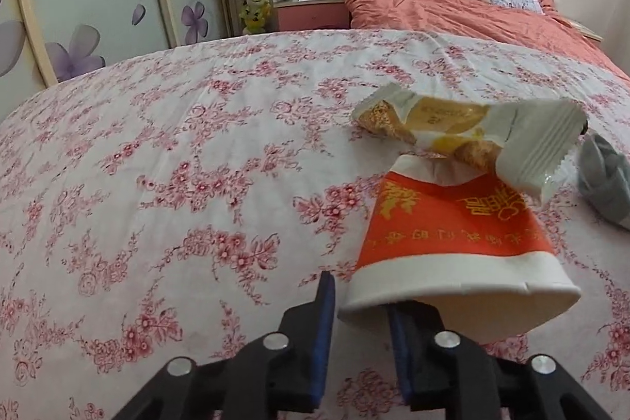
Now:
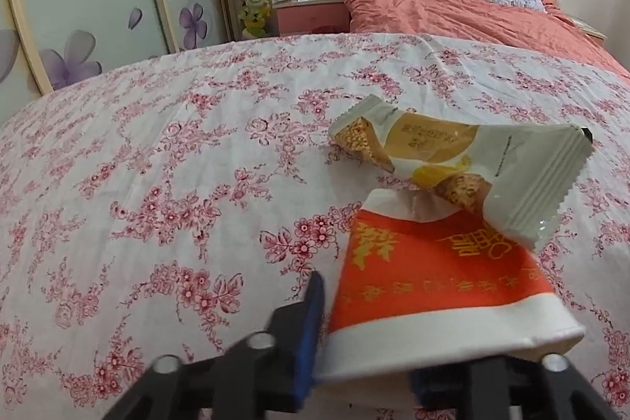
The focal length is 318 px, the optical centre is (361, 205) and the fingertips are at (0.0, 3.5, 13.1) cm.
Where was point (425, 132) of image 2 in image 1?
[442, 111]
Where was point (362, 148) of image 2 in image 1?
[386, 126]
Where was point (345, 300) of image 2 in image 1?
[371, 243]
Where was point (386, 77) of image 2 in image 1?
[398, 68]
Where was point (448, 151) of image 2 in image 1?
[463, 125]
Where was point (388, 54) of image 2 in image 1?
[398, 49]
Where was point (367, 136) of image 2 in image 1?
[389, 116]
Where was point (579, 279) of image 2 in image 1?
[581, 243]
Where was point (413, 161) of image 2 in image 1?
[433, 132]
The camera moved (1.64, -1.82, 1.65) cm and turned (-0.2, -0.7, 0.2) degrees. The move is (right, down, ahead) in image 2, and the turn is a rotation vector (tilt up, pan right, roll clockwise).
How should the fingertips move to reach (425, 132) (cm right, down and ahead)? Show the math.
Match in image 1: (442, 111)
Lens distortion: too large to triangulate
Estimated depth ≈ 15.5 cm
Right of the camera ≈ 3.3 cm
Down from the camera ≈ -3.7 cm
From the fingertips = (right, down, depth) - fingertips = (3.3, -3.7, 15.5) - (0.0, 3.5, 13.1) = (3.3, -7.2, 2.4) cm
If I closed now, would that point be between the fingertips? no
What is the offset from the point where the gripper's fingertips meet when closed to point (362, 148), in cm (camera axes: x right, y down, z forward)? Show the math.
Match in image 1: (386, 126)
Lens distortion: small
Without the rotation = (386, 126) rotated by (0.2, 0.7, -0.2) degrees = (390, 125)
Parallax in x = 390 - 362 = 28 px
Pixels from centre = 390 - 361 = 29 px
Depth = (focal length * move right - pixels from centre * move ahead) / parallax = (318 * 1.64 - 29 * 1.65) / 28 = (521.52 - 47.85) / 28 = 473.67 / 28 = 16.9 cm
Right of the camera = (x - centre x) * depth / focal length = (362 - 361) * 16.9 / 318 = 0.1 cm
Down from the camera = (y - centre y) * depth / focal length = (148 - 205) * 16.9 / 318 = -3.0 cm
From the fingertips = (right, down, depth) - fingertips = (0.1, -3.0, 16.9) - (0.0, 3.5, 13.1) = (0.1, -6.5, 3.8) cm
If I closed now, would that point be between the fingertips? no
